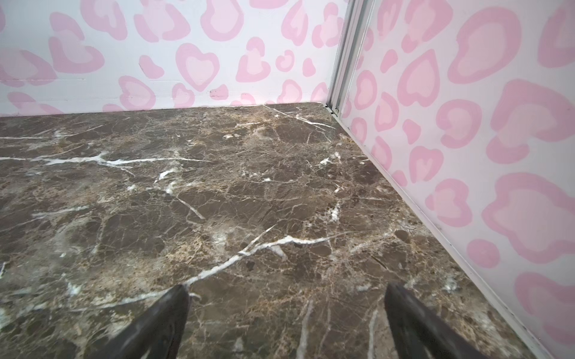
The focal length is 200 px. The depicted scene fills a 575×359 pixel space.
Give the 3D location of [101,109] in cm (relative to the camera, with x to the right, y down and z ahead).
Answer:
(-31.9, -11.5, 34.7)

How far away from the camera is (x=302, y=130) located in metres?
0.359

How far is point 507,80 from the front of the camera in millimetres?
216

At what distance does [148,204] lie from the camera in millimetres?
223

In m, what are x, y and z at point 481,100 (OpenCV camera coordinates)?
(0.233, -0.089, 0.239)

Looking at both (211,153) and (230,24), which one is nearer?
(211,153)

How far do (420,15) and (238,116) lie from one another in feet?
1.033

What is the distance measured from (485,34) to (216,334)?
392mm

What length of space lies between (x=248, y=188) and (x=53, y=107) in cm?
36.9

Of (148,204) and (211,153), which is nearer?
(148,204)

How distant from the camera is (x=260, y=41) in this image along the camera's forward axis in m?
0.374

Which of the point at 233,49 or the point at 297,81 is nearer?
the point at 233,49

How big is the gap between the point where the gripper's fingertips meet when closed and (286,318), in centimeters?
8.7

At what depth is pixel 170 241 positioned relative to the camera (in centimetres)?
19.7

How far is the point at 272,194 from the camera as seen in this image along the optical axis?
25.1cm

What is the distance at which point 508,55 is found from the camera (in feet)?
0.700

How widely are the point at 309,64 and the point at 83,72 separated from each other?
39.8 centimetres

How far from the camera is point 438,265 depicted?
20.8 cm

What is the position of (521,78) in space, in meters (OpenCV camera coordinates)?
(0.242, -0.099, 0.207)

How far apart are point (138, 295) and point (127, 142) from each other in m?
0.218

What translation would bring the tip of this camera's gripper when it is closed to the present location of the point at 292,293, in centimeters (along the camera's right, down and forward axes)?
(0.7, 4.2, 8.1)

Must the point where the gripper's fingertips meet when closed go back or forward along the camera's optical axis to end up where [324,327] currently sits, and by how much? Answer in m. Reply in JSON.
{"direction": "forward", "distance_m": 0.067}

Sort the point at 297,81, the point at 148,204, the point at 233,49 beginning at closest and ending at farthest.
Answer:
the point at 148,204
the point at 233,49
the point at 297,81

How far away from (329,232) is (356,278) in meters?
0.049

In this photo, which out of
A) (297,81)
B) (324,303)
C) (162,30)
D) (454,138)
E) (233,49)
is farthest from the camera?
(297,81)

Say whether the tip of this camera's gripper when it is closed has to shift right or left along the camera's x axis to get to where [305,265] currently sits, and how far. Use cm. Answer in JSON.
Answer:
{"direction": "right", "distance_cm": 2.0}

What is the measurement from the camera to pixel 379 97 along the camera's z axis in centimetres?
38.0
